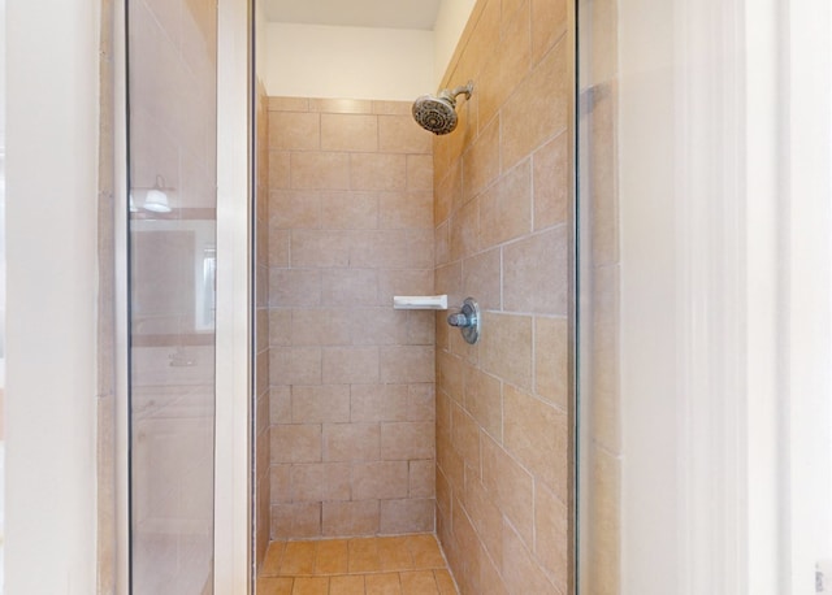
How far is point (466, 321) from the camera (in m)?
1.498
